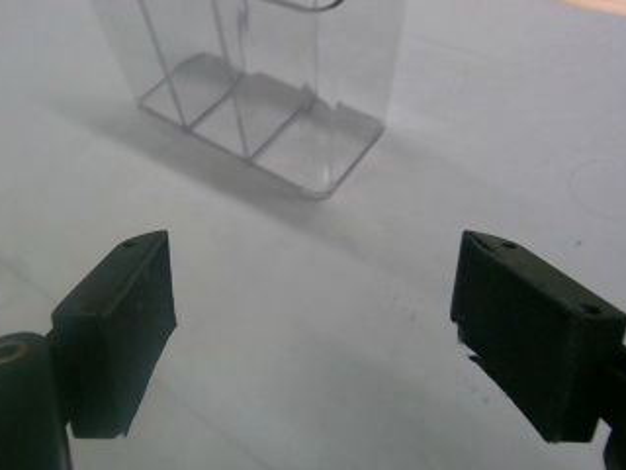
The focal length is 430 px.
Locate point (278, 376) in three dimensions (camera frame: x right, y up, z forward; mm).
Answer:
(-12, -50, 148)

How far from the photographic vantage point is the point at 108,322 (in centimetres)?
6.4

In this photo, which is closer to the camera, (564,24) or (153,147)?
(153,147)

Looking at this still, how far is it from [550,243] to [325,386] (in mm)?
106

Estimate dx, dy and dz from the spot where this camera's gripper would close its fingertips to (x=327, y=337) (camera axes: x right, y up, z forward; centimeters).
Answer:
(0.6, -2.9, 4.3)

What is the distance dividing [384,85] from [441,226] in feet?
0.215

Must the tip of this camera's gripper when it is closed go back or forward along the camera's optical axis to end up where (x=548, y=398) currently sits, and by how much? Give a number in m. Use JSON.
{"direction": "back", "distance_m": 0.037}

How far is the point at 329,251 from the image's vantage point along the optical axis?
175 mm

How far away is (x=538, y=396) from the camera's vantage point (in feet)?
0.254

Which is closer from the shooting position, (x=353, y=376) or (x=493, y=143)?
(x=353, y=376)

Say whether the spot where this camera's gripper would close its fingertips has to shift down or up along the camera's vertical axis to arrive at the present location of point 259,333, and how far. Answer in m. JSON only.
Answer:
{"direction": "down", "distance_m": 0.028}

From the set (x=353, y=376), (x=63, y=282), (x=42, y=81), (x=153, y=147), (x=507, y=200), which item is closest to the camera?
(x=353, y=376)

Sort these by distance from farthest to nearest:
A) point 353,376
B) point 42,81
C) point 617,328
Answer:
point 42,81 → point 353,376 → point 617,328

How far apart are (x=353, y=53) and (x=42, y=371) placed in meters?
0.136

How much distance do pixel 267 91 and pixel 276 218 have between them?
0.175ft

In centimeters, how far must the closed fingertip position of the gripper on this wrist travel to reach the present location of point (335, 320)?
5.3

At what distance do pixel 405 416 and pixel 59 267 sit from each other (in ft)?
0.489

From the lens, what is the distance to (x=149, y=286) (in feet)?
0.267

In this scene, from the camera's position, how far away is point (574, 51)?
244 mm

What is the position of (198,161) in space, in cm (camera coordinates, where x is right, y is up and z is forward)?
(-5.6, 3.6, 20.4)

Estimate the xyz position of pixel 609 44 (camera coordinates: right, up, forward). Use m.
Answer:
(0.161, 0.104, 0.247)

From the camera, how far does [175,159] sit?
0.206 meters

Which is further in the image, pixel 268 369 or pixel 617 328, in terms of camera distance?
pixel 268 369

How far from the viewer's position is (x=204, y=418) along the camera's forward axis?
14.0 cm

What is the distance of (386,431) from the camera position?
0.454 ft

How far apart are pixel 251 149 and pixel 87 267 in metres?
0.089

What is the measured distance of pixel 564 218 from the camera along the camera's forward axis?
183mm
